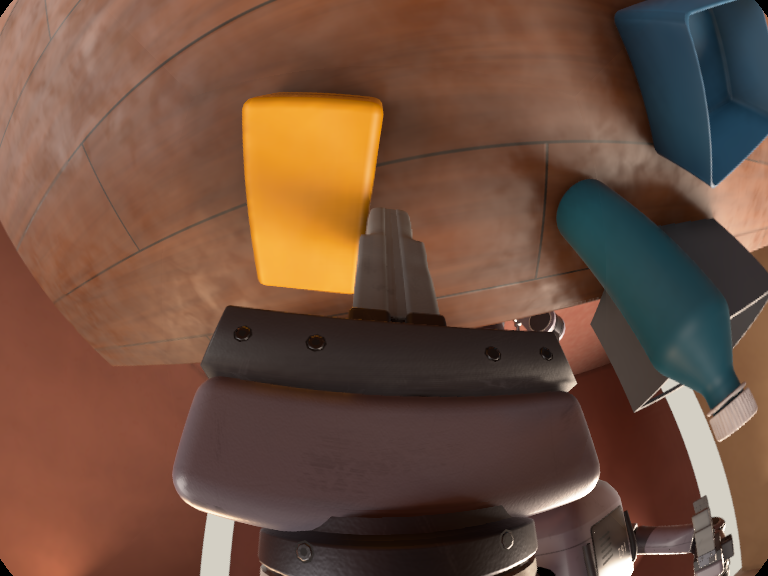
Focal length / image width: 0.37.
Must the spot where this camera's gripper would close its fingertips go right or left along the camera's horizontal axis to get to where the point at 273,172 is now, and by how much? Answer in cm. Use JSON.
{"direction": "left", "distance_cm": 5.7}

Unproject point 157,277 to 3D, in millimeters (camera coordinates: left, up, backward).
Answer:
(239, 11, -232)

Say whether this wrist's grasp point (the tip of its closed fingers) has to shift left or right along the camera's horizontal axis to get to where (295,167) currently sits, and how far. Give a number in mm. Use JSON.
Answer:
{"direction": "left", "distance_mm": 45}

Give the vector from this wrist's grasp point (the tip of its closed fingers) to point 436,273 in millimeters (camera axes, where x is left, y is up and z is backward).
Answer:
(-43, -18, -87)

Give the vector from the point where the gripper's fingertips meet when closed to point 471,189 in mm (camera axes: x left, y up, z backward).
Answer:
(-61, 39, -36)

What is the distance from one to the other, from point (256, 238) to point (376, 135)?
89mm

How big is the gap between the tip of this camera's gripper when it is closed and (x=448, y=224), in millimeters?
75

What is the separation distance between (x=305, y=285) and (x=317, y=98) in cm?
11.2

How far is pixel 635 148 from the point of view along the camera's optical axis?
148 mm

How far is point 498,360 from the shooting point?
65 mm

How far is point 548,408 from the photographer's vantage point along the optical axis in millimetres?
55

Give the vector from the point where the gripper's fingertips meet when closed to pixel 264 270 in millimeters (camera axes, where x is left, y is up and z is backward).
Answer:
(77, -19, -18)

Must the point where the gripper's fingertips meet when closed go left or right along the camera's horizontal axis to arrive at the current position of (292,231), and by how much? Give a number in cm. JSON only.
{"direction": "left", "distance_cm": 5.2}

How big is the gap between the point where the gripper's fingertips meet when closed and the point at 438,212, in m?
0.067

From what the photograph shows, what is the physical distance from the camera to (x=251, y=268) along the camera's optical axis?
0.753 feet

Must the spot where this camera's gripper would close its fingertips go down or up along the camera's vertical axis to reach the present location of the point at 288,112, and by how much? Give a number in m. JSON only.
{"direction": "up", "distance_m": 0.050}

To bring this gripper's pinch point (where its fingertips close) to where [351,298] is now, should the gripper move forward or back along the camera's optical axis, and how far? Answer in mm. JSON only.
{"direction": "forward", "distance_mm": 105}

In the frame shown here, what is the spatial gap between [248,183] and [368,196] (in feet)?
0.212

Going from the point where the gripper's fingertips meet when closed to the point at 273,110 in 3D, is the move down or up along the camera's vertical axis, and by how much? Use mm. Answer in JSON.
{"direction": "up", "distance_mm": 51}

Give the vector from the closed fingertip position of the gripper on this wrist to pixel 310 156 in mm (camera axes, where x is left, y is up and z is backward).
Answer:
(36, 33, 27)
